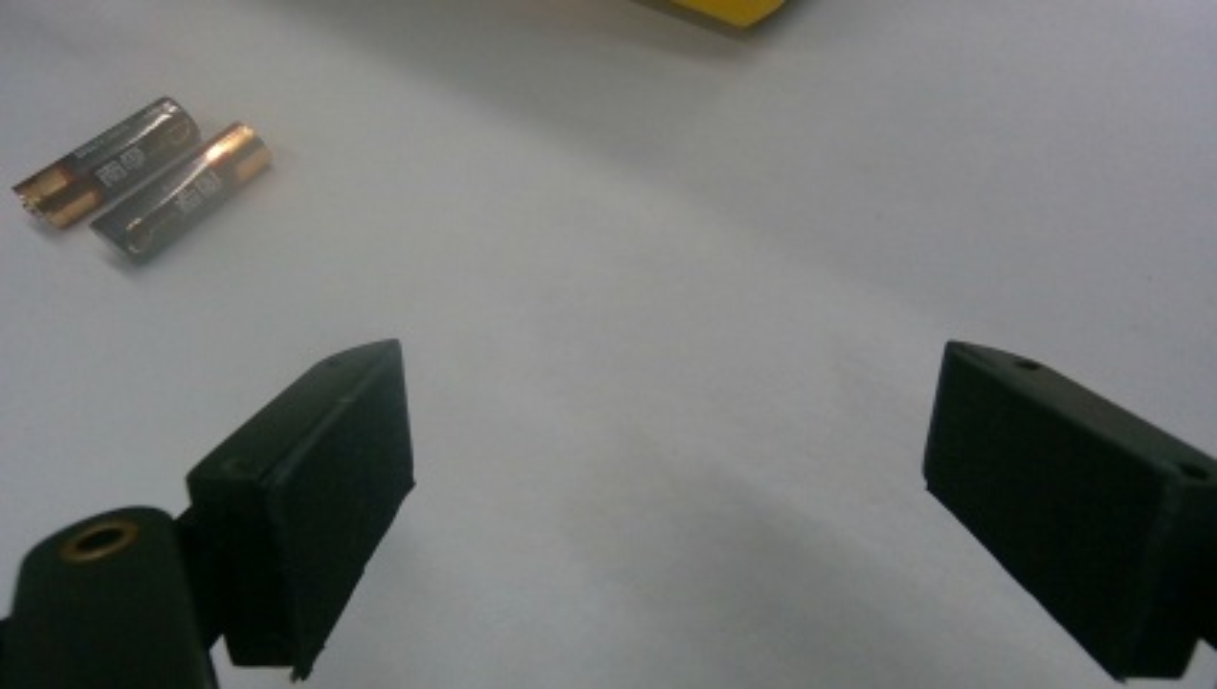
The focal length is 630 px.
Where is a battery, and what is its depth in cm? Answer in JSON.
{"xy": [153, 216], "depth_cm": 16.3}
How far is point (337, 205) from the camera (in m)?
0.18
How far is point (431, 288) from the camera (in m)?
0.16
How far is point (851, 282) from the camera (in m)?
0.16
